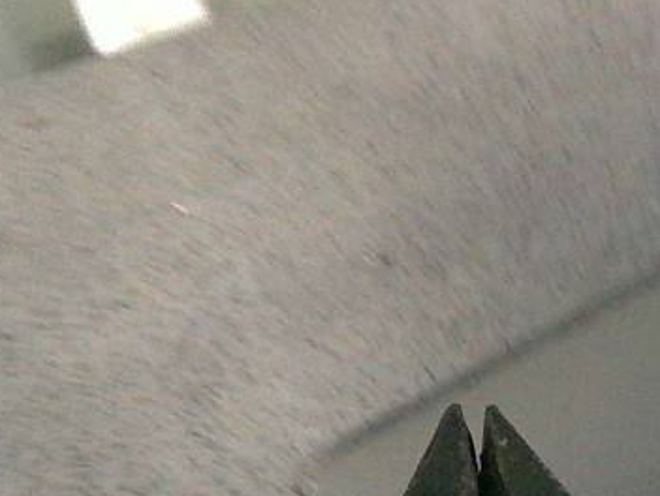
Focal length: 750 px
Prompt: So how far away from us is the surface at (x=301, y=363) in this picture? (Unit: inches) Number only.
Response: 10.6

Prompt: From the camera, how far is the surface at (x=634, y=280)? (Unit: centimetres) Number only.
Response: 27.8

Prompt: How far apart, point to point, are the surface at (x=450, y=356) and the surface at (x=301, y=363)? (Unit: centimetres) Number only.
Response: 5.3

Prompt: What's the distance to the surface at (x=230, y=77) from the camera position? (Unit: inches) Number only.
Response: 13.7

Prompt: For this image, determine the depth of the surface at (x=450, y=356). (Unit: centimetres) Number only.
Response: 26.7

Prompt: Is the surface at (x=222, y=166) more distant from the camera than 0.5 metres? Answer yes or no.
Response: No.

